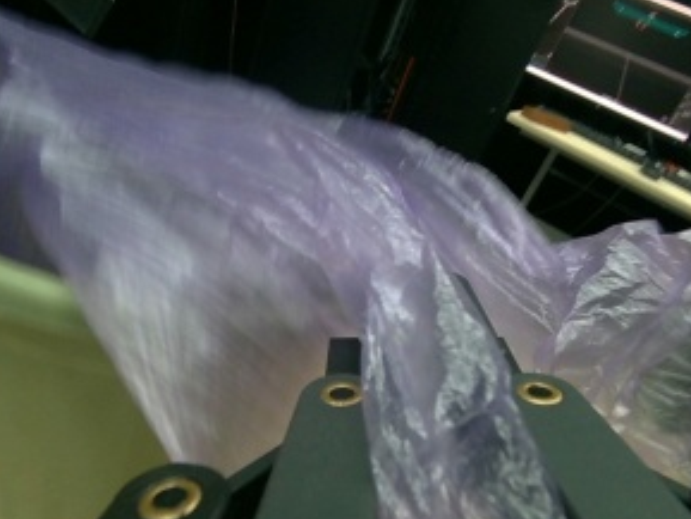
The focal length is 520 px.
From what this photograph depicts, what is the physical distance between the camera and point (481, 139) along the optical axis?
1.714m

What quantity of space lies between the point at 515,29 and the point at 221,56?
928 millimetres

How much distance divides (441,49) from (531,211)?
70.7 centimetres

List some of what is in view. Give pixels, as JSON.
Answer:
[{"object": "bag", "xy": [216, 221]}]

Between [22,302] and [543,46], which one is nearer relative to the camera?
[22,302]

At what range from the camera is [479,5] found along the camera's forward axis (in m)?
1.776

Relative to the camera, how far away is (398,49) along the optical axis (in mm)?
2096

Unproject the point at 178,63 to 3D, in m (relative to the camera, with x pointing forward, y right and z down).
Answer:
(1.567, -0.495, -0.582)

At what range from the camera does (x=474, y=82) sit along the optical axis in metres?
1.763

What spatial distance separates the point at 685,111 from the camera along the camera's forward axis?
1.627m

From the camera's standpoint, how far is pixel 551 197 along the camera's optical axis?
1.966 meters

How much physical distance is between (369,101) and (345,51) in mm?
498

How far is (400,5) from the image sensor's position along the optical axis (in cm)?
197.5

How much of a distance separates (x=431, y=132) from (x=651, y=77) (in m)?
0.743

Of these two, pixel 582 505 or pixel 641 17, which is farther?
pixel 641 17

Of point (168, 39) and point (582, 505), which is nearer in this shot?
point (582, 505)

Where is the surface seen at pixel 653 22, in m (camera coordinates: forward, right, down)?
(1.605, 0.974, -0.748)

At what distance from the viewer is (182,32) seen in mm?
1522
